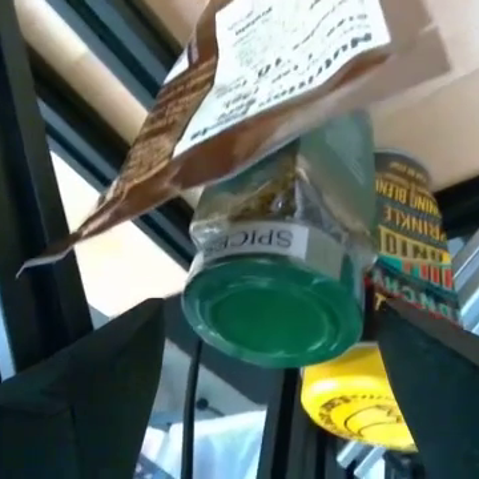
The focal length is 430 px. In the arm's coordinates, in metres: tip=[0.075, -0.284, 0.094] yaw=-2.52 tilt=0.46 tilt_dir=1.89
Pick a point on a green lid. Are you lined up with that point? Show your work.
Green lid: at (270, 310)
Where the gripper would land: (259, 318)
Error right in the picture ~ 0.002 m
Error up in the picture ~ 0.007 m
Picture right, in the arm's axes = (cos(yaw), sin(yaw)) = (cos(-2.52), sin(-2.52)) = (-0.813, -0.582)
Picture up, in the arm's axes = (-sin(yaw), cos(yaw)) = (0.582, -0.813)
Move = error right * picture right + error up * picture up = 0.002 * (-0.813, -0.582) + 0.007 * (0.582, -0.813) = (0.002, -0.007) m
Target = tip + move = (0.075, -0.284) + (0.002, -0.007) = (0.077, -0.291) m
Length of the move = sqrt(0.002**2 + (-0.007)**2) = 0.007 m
Lined up (within 0.02 m)? 0.007 < 0.02, so yes
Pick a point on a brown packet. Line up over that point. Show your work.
Brown packet: at (213, 127)
Where the gripper would land: (259, 318)
Error right in the picture ~ -0.012 m
Error up in the picture ~ 0.050 m
Picture right, in the arm's axes = (cos(yaw), sin(yaw)) = (cos(-2.52), sin(-2.52)) = (-0.813, -0.582)
Picture up, in the arm's axes = (-sin(yaw), cos(yaw)) = (0.582, -0.813)
Move = error right * picture right + error up * picture up = -0.012 * (-0.813, -0.582) + 0.050 * (0.582, -0.813) = (0.039, -0.034) m
Target = tip + move = (0.075, -0.284) + (0.039, -0.034) = (0.114, -0.318) m
Length of the move = sqrt(0.039**2 + (-0.034)**2) = 0.052 m
Lined up before moving (within 0.02 m)? 0.052 >= 0.02, so no
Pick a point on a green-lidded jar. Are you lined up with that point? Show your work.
Green-lidded jar: at (285, 217)
Where the gripper would land: (259, 318)
Error right in the picture ~ 0.004 m
Error up in the picture ~ 0.024 m
Picture right, in the arm's axes = (cos(yaw), sin(yaw)) = (cos(-2.52), sin(-2.52)) = (-0.813, -0.582)
Picture up, in the arm's axes = (-sin(yaw), cos(yaw)) = (0.582, -0.813)
Move = error right * picture right + error up * picture up = 0.004 * (-0.813, -0.582) + 0.024 * (0.582, -0.813) = (0.011, -0.022) m
Target = tip + move = (0.075, -0.284) + (0.011, -0.022) = (0.086, -0.306) m
Length of the move = sqrt(0.011**2 + (-0.022)**2) = 0.025 m
Lined up (within 0.02 m)? 0.025 >= 0.02, so no
